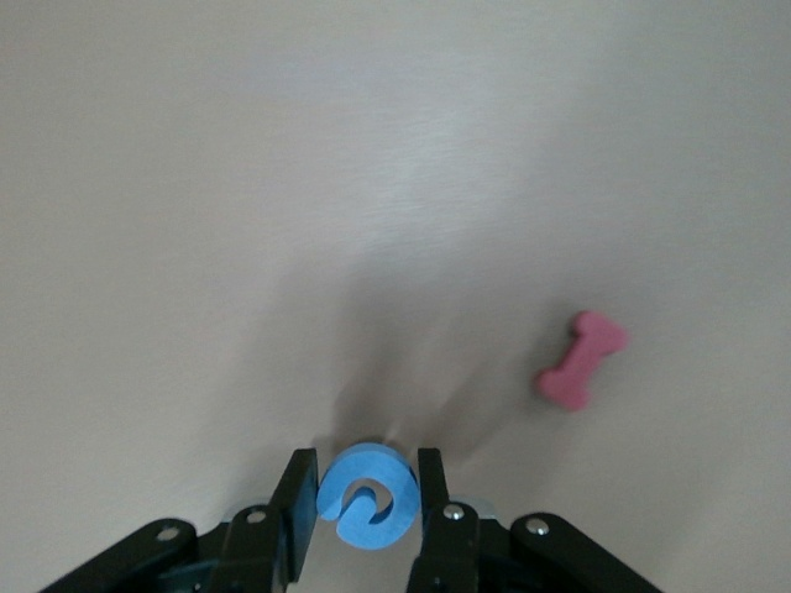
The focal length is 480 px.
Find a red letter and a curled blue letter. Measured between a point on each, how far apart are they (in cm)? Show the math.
Red letter: pixel (580, 360), depth ≈ 15.6 cm
Curled blue letter: pixel (367, 494), depth ≈ 14.7 cm
Offset in the image plane ≈ 8.0 cm
Depth offset = 15.6 − 14.7 = 0.9 cm
Straight-line distance = √(offset in the image plane² + depth offset²) = √(8.0² + 0.9²) = 8.1 cm
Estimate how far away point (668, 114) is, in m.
0.156
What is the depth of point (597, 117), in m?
0.157
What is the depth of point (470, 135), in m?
0.160
